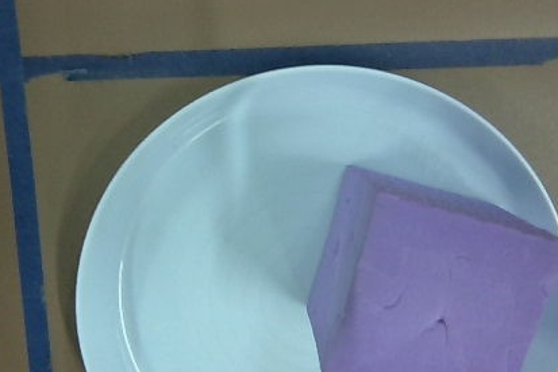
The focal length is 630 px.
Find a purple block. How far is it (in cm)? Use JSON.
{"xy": [435, 292], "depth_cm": 19.2}
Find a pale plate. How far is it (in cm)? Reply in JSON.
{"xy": [180, 287], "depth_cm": 25.3}
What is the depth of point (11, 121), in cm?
25.0
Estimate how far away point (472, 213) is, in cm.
20.0
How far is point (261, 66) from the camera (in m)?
0.243
